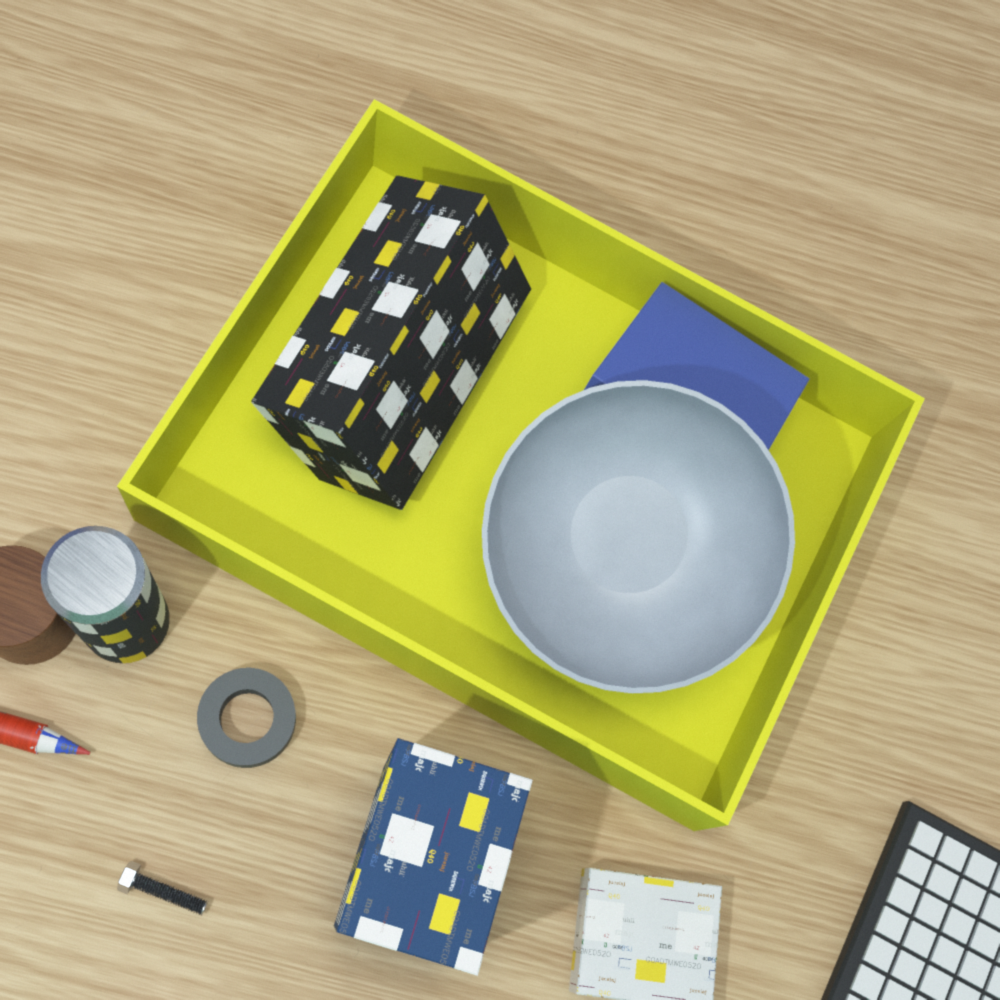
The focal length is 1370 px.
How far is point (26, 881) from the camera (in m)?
0.797
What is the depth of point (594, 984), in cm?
79.4
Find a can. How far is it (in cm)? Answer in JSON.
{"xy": [106, 593], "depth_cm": 71.5}
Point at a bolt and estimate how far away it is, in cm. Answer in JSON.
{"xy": [158, 889], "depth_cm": 79.4}
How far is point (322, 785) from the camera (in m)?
0.833
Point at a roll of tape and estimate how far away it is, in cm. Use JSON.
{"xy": [233, 689], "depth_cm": 82.3}
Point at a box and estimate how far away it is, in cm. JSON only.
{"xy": [433, 856], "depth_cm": 67.2}
